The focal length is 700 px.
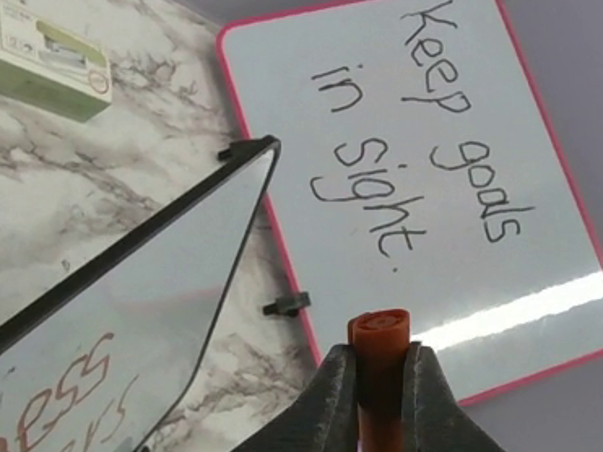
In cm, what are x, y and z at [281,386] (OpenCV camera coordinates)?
(-1.5, 13.9, 61.4)

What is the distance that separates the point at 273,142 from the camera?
365 millimetres

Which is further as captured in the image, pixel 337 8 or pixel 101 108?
pixel 337 8

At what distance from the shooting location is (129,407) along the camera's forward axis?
1.230 feet

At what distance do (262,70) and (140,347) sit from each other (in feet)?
1.367

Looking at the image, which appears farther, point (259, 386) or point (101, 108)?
point (259, 386)

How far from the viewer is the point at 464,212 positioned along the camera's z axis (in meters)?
0.664

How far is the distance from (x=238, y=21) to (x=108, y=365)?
0.478m

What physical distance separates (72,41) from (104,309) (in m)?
0.310

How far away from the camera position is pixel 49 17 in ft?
1.884

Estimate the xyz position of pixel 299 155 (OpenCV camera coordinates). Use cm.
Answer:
(0.1, -6.5, 67.6)

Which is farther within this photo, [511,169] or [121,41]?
[511,169]

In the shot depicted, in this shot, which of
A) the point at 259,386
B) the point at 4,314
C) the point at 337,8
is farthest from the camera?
the point at 337,8

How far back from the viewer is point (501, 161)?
2.229 ft

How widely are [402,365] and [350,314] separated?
20.01 inches

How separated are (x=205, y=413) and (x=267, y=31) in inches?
14.80

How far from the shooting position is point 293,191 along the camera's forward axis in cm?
66.6

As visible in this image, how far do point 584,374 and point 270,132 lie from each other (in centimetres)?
42.9

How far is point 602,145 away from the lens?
2.501 ft

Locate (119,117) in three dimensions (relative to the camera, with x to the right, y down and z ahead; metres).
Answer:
(-0.140, -0.084, 0.591)

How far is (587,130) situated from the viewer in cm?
77.4

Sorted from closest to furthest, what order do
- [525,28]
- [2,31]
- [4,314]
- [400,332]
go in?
1. [400,332]
2. [4,314]
3. [2,31]
4. [525,28]

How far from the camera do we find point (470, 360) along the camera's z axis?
2.045 ft
